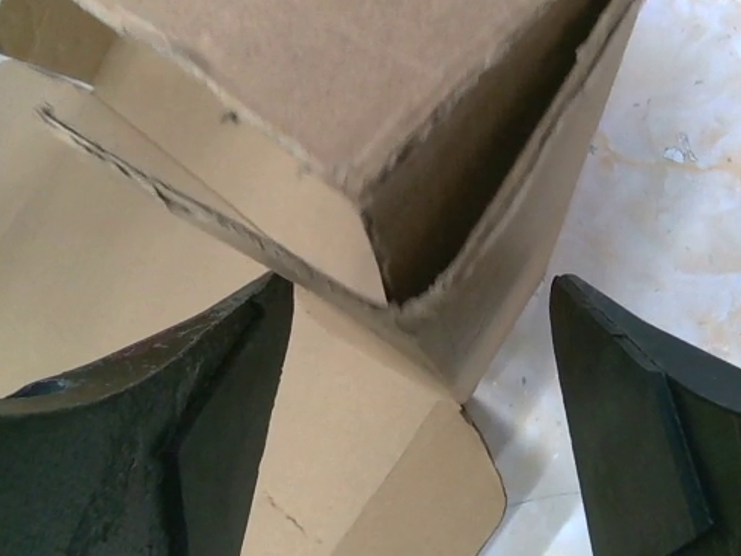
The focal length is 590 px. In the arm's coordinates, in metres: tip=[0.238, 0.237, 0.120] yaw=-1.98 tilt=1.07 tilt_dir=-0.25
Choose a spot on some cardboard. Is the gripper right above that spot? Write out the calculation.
Cardboard: at (70, 266)
Where the gripper would land: (488, 303)
Error right in the image ≈ -0.225 m
Error up in the image ≈ 0.018 m
Image right, in the arm's axes = (cos(yaw), sin(yaw)) = (cos(-1.98), sin(-1.98)) = (-0.398, -0.917)
Image up, in the arm's axes = (-sin(yaw), cos(yaw)) = (0.917, -0.398)
Move = error right × image right + error up × image up = -0.225 × (-0.398, -0.917) + 0.018 × (0.917, -0.398) = (0.106, 0.199) m
Goal = tip + move = (0.238, 0.237) + (0.106, 0.199) = (0.344, 0.436) m
Distance to move = √(0.106² + 0.199²) = 0.225 m
Lined up (within 0.02 m)? 0.225 ≥ 0.02, so no
